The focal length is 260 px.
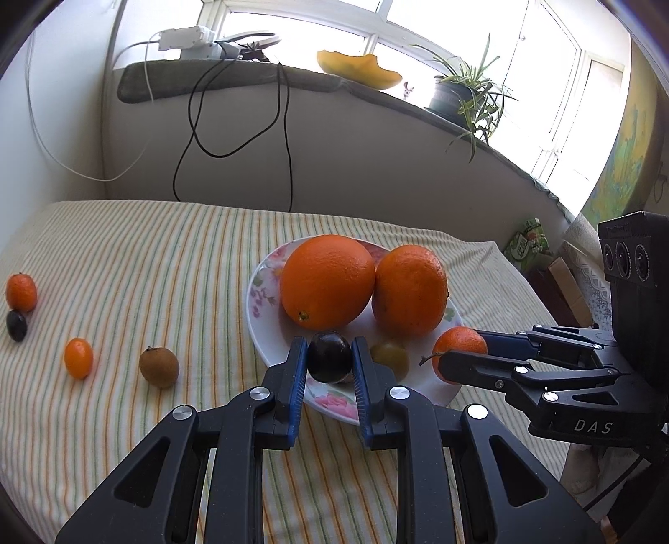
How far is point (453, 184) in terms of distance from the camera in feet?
1.75

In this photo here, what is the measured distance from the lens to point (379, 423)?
6.8 centimetres

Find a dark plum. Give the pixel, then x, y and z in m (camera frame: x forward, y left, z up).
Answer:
(329,355), at (0.106, 0.000, -0.032)

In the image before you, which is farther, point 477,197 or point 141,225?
point 477,197

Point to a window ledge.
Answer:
(301,83)

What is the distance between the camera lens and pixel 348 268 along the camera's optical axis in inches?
6.32

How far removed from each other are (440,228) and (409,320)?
0.55 m

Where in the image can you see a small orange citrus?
(21,293)

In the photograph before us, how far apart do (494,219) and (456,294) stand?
1.725 ft

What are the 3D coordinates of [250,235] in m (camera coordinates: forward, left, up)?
(0.255, 0.081, 0.045)

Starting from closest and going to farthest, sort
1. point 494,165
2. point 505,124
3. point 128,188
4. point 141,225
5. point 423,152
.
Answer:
point 141,225
point 128,188
point 423,152
point 494,165
point 505,124

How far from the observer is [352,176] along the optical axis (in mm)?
484

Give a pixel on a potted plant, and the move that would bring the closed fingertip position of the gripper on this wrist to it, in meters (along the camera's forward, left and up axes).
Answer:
[465,92], offset (0.230, -0.271, 0.409)

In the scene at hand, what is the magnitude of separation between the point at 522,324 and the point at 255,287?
339 millimetres

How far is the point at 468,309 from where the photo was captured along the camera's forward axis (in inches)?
10.56

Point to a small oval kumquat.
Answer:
[77,358]

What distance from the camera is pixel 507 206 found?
61.2cm

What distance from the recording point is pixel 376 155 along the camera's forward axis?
46.1 centimetres

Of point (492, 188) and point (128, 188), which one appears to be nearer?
point (128, 188)

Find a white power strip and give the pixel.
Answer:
(185, 38)

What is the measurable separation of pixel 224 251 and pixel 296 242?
0.07 meters

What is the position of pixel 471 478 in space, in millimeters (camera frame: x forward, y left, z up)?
(45, -38, -53)

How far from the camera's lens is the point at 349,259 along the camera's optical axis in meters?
0.16
